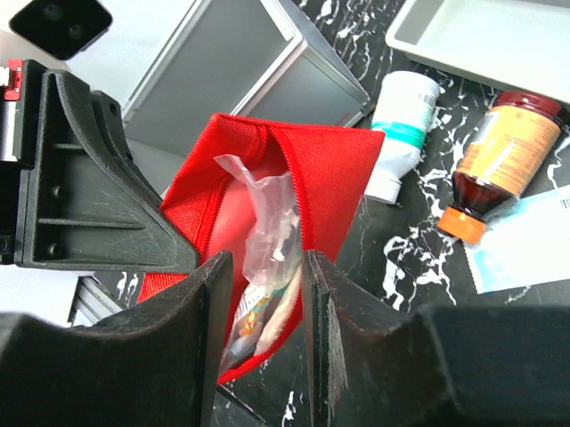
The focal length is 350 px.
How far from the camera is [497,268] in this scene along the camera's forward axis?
243 mm

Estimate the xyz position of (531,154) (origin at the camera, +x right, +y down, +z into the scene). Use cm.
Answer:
(15.1, -3.9, 21.3)

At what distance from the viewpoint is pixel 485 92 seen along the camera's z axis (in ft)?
0.882

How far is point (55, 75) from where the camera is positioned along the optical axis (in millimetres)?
173

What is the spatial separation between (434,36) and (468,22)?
0.028 metres

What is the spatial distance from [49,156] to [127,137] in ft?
0.935

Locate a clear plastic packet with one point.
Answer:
[263,231]

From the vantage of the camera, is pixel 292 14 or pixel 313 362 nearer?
pixel 313 362

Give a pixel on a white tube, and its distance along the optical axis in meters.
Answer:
[401,124], 0.266 meters

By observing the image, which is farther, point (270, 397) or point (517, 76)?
point (270, 397)

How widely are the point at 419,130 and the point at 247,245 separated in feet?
0.553

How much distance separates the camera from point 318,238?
17.5cm

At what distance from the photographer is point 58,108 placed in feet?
0.578

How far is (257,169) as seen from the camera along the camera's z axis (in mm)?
171

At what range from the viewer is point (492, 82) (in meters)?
0.244

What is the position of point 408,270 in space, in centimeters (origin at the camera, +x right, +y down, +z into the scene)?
(10.0, 4.4, 28.5)

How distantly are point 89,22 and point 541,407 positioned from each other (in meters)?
0.251

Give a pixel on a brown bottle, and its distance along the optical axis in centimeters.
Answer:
(503, 151), 21.6 centimeters

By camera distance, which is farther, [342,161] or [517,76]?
[517,76]

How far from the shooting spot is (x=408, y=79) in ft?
0.878
